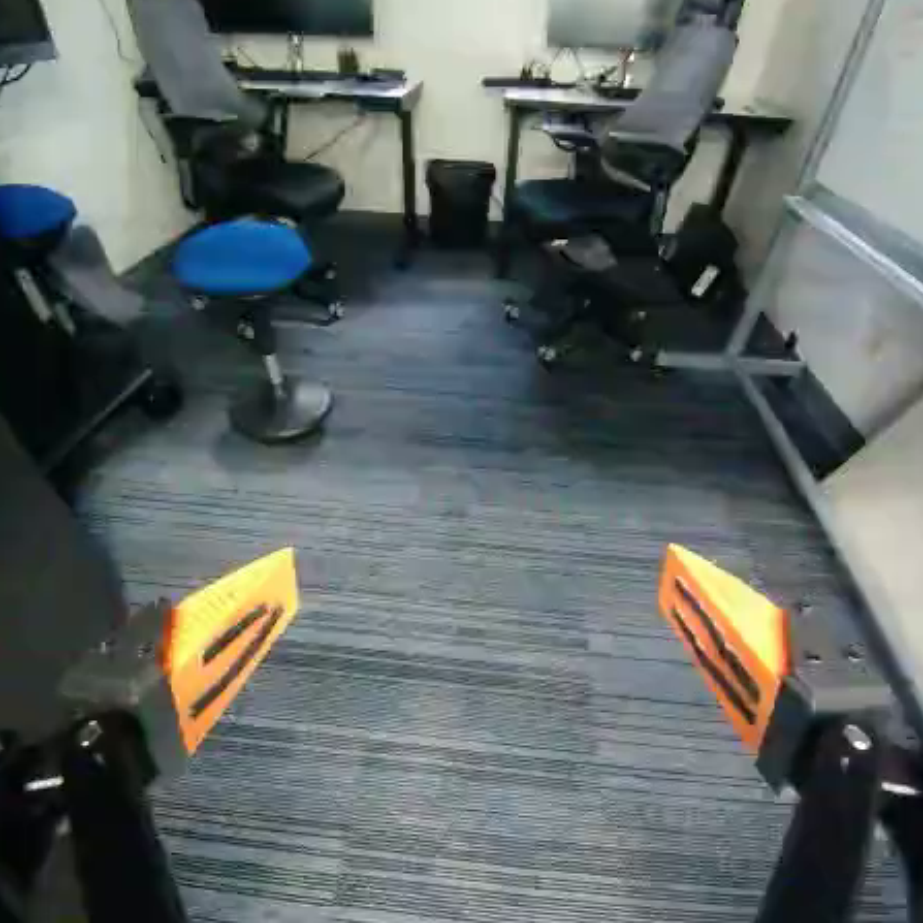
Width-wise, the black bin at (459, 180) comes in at 1.0 feet.
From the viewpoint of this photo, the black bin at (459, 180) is 8.3 feet away.
